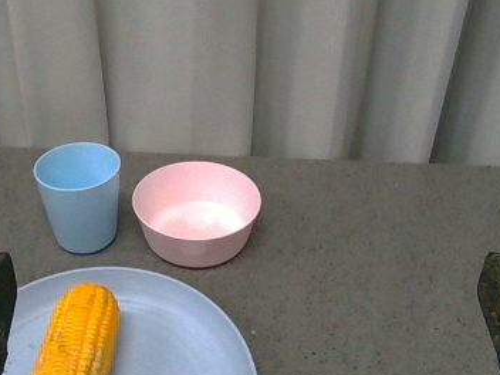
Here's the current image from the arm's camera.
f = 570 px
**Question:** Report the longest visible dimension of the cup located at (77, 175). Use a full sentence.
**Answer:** The estimate for the length of the cup located at (77, 175) is 105 millimetres.

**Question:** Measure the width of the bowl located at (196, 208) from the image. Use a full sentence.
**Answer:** The physical width of the bowl located at (196, 208) comes out to 115 millimetres.

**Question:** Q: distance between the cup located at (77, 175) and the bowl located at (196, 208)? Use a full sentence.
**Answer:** Measured point to point, the cup located at (77, 175) and the bowl located at (196, 208) are 126 millimetres apart.

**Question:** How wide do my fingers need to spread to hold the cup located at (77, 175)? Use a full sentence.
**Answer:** The physical width of the cup located at (77, 175) comes out to 66 millimetres.

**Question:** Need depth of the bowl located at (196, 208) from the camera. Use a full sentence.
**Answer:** In camera coordinates, the bowl located at (196, 208) has a depth of 582 millimetres.

